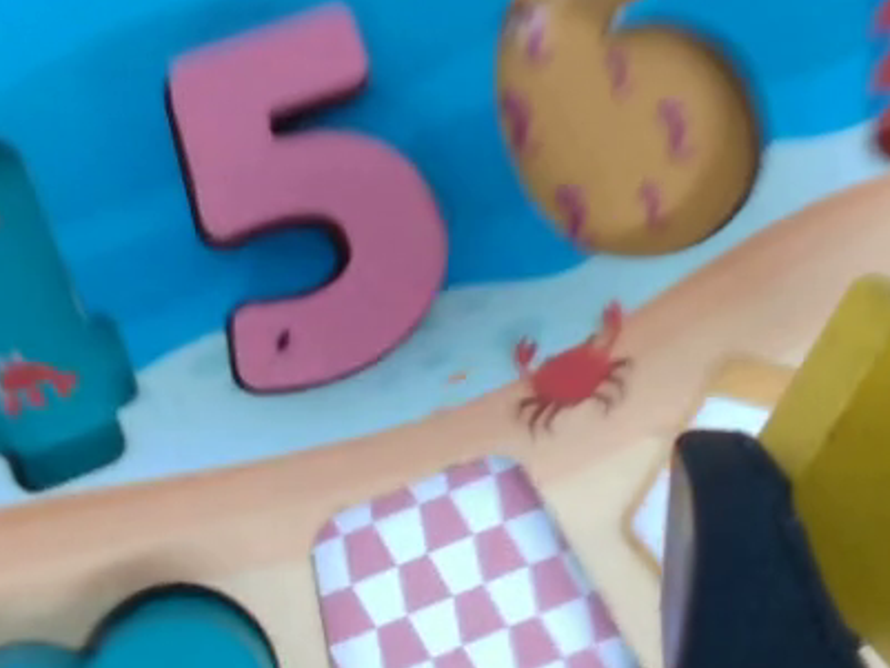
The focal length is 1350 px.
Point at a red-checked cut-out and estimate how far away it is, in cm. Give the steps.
Position in the image: (484, 582)
Endpoints: (316, 586), (591, 586)
Span in the image = 591 - 316 = 275 px
Physical span: about 3.1 cm
Depth = focal length * physical span / span in the image = 1350 * 3.1 / 275 = 15.2 cm
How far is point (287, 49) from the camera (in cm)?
14.8
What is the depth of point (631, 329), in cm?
15.2
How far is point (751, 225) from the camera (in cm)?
15.5
